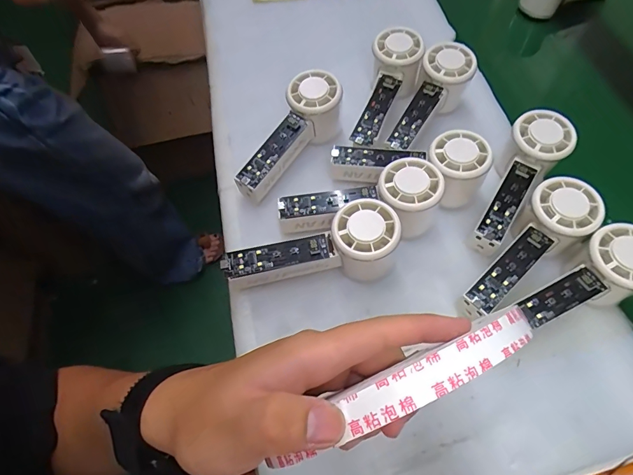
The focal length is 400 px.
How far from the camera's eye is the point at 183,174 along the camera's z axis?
121.5cm

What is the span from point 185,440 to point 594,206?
36.3 cm

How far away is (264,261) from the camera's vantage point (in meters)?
0.34

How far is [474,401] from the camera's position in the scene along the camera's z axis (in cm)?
32.3

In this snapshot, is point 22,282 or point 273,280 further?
point 22,282

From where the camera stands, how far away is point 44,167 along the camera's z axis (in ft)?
1.88

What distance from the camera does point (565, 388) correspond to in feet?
1.09

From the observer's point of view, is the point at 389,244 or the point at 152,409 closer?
the point at 152,409

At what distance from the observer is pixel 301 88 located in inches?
16.45

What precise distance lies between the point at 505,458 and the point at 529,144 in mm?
278

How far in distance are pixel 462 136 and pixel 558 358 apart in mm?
216

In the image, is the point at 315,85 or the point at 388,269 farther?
the point at 315,85

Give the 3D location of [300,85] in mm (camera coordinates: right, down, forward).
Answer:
(-16, -159, 418)

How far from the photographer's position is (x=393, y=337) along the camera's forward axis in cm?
18.9

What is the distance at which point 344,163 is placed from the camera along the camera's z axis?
15.92 inches

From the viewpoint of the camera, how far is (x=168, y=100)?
1077 mm

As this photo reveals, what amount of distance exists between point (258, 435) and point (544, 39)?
744 mm

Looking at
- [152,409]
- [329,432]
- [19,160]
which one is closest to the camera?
[329,432]

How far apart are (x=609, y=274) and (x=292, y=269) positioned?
259 millimetres

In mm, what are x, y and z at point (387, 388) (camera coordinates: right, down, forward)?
(28, 60, 157)

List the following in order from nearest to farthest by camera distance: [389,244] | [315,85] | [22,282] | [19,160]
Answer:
[389,244] → [315,85] → [19,160] → [22,282]

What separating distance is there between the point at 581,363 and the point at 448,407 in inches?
4.91

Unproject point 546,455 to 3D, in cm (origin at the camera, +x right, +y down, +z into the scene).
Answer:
(17.7, 16.8, 30.7)
